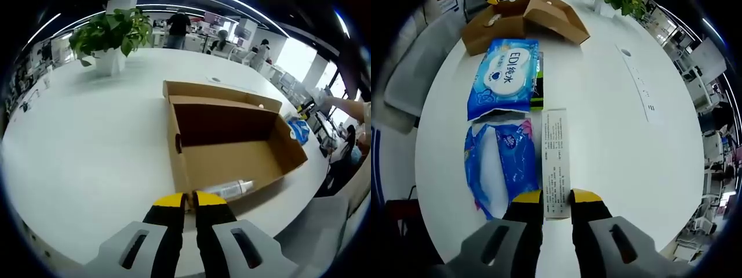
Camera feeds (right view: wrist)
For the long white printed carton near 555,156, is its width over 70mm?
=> No.
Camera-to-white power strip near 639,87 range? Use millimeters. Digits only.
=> 251
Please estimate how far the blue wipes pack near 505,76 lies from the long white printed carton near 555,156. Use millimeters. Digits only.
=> 146
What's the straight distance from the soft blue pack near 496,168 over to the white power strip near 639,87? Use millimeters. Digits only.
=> 353
